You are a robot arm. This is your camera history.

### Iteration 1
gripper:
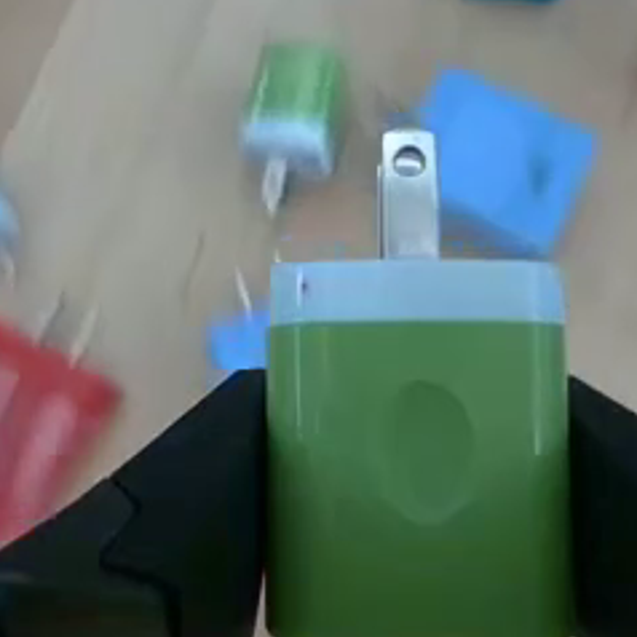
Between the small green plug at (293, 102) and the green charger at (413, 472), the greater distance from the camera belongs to the small green plug.

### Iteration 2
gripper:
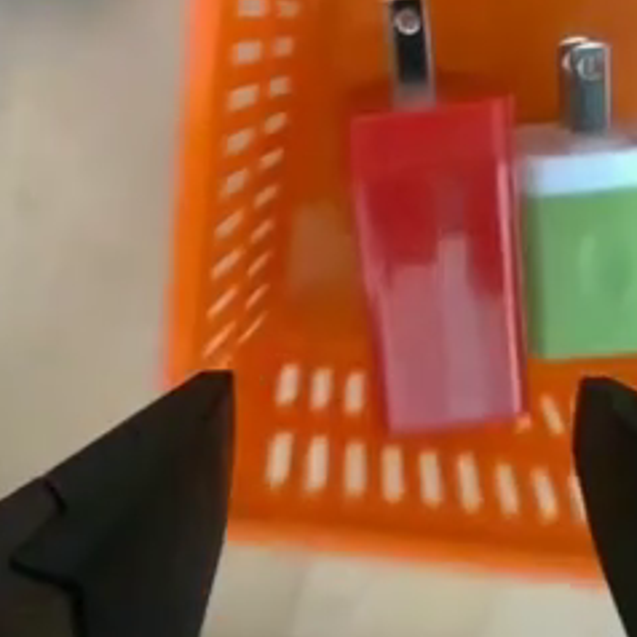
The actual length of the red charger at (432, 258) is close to 6.0 centimetres.
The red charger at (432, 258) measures 2.6 centimetres across.
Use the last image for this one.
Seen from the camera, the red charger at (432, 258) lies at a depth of 14.1 centimetres.
